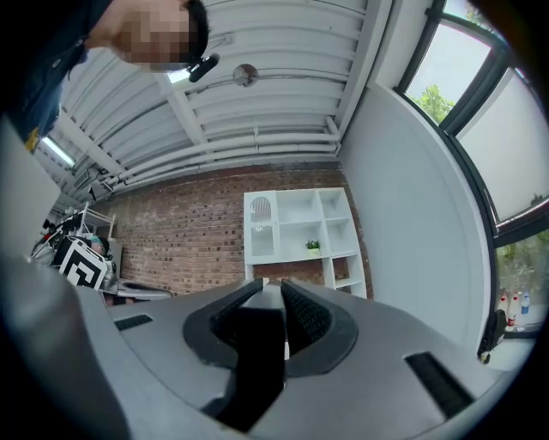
### From the camera's point of view, which is nearer: the point at (226, 152) or the point seen at (298, 224)? Reply in plain English.
The point seen at (298, 224), by the look of it.

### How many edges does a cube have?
A cube has 12 edges.

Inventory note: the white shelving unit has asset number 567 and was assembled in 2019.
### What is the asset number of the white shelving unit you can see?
The white shelving unit's asset number is 567.

### Along the viewing direction, how far away is the point at (266, 224)? Report lengths in feet. Tell me briefly.
Estimated at 3.6 feet.

### what is distance between the point at (377, 260) and the point at (266, 224)
Report lengths in feet. Answer in a sentence.
The distance is about 4.1 feet.

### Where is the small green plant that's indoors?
It is on the white shelving unit, in one of its compartments.

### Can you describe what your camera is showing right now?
It's a wide fisheye view of a room with a brick wall, a white shelving unit, a white corrugated ceiling and dark-framed windows, with a person partly in view at the top left and grey gripper parts in the foreground.

### Say how far the point at (304, 244) is from the point seen at (298, 224). Report lengths in feet. Answer in a sentence.
I'd say 0.8 feet.

